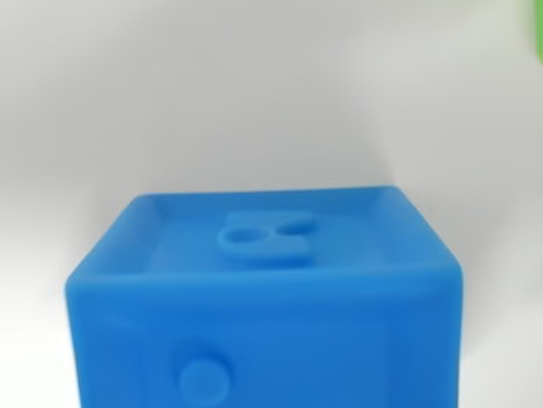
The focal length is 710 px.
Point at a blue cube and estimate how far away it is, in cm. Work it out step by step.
Position in the image: (265, 337)
Edges: (80, 389), (457, 389)
Size in the image = 457 - 80 = 377 px
Physical size: about 5.4 cm
Distance = focal length * physical size / size in the image = 710 * 5.4 / 377 = 10.2 cm
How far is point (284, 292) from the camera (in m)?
0.099
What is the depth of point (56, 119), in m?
0.141
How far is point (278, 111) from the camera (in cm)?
14.0
